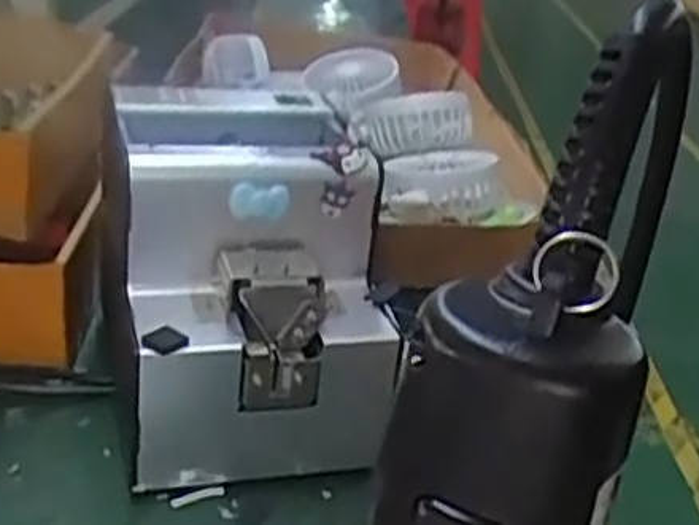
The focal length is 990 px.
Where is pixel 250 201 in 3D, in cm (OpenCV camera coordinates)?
(-4.8, -2.9, 47.4)

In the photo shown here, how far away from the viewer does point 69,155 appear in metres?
0.71

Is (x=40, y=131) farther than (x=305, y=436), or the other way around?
(x=40, y=131)

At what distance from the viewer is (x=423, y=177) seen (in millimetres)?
740

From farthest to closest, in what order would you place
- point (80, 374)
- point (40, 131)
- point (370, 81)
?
1. point (370, 81)
2. point (40, 131)
3. point (80, 374)

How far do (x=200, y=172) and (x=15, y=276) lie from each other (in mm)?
124

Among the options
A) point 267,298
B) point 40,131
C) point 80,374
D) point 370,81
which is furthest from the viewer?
point 370,81

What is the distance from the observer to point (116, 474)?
47.0 centimetres

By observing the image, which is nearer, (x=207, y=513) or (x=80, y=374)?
(x=207, y=513)

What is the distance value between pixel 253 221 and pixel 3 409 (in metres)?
0.16

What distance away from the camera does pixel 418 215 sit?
734mm

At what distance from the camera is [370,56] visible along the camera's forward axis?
90.6 cm

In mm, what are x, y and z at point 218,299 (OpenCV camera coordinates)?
(-62, 18, 466)

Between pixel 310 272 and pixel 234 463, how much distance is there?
97 millimetres

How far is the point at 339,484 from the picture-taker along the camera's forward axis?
0.49 metres

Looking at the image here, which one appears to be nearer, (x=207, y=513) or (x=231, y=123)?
(x=207, y=513)

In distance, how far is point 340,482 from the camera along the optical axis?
0.49m

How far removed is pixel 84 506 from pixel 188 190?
5.98 inches

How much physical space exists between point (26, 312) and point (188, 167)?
0.15m

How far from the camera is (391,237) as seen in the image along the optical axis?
63.6 cm

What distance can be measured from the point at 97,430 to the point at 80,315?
117 mm

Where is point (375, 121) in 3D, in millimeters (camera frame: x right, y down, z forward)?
(22, -116, 814)

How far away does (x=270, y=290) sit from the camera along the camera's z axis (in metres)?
0.46
